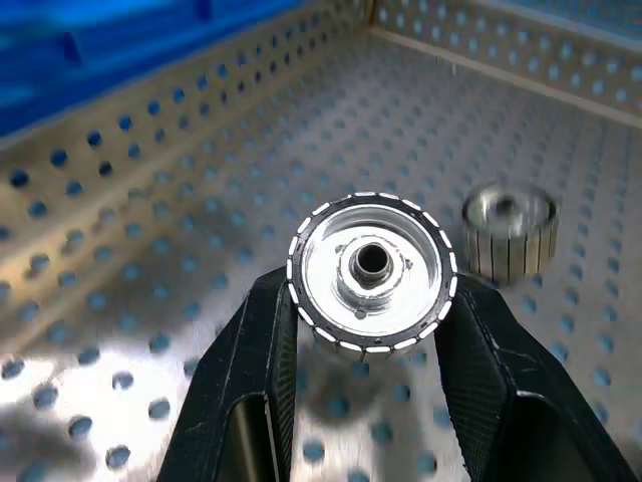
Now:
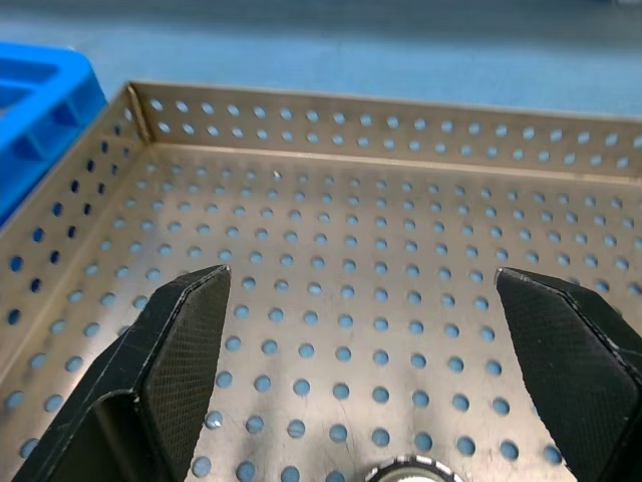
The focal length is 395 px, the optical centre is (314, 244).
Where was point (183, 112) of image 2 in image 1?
[403, 4]
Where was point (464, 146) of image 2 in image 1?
[624, 91]
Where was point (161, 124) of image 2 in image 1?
[382, 8]
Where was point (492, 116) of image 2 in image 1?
out of view
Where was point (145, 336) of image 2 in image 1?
on the gripper
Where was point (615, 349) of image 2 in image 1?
on the gripper
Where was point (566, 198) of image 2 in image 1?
out of view
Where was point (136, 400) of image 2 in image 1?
on the gripper
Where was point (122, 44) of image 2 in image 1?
out of view
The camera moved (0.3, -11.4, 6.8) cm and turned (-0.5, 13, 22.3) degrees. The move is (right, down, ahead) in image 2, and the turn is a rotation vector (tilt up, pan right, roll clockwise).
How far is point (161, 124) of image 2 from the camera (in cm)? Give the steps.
Same point in image 1: (382, 8)
Lens distortion: small
Corrected for the turn = (382, 8) rotated by (0.5, -13, -22.3) degrees = (197, 9)
Parallax in y = 9 - 124 = -115 px
Pixels from centre = 9 - 244 = -235 px
Depth = (focal length · move down - pixels from centre · move ahead) / parallax = (395 · (-11.4) - (-235) · 6.8) / (-115) = (-4503 - (-1598)) / (-115) = -2905 / (-115) = 25.3 cm
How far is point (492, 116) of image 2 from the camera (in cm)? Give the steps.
Same point in image 1: out of view, so can't triangulate
Depth ≈ 22.8 cm
